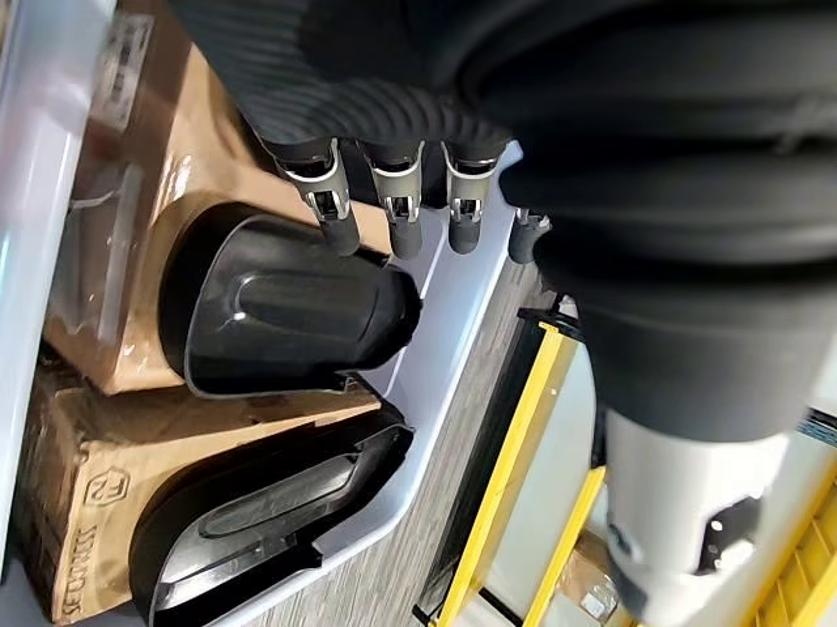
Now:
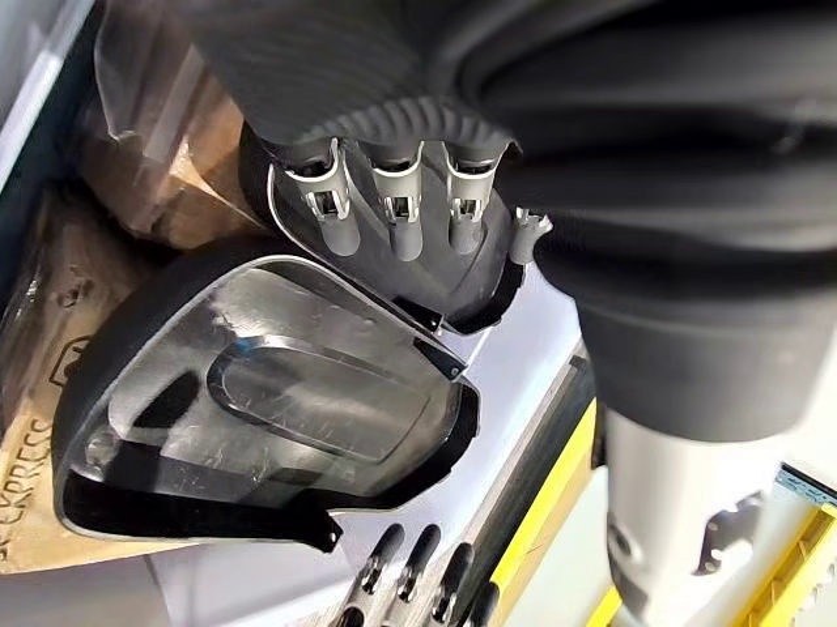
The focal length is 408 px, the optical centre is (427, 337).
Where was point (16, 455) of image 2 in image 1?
[73, 552]
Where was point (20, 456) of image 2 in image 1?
[75, 551]
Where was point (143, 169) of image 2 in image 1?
[101, 346]
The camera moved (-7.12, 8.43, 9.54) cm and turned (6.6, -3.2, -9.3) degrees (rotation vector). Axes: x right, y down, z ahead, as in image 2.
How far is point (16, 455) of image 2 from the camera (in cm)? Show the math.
Same point in image 1: (73, 552)
Lens distortion: small
Corrected for the turn = (73, 552) rotated by (-6.6, 3.2, 9.3) degrees = (58, 542)
Shift in y = 542 - 455 = 87 px
Pixels from centre = 542 - 337 = 205 px
Depth = (focal length * move down - pixels from centre * move ahead) / shift = (408 * 8.43 - 205 * 9.54) / 87 = (3439.44 - 1955.7) / 87 = 1483.74 / 87 = 17.1 cm
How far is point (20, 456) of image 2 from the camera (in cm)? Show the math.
Same point in image 1: (75, 551)
Lens distortion: small
Corrected for the turn = (75, 551) rotated by (-6.6, 3.2, 9.3) degrees = (60, 542)
Shift in y = 542 - 456 = 86 px
Pixels from centre = 542 - 337 = 205 px
Depth = (focal length * move down - pixels from centre * move ahead) / shift = (408 * 8.43 - 205 * 9.54) / 86 = (3439.44 - 1955.7) / 86 = 1483.74 / 86 = 17.3 cm
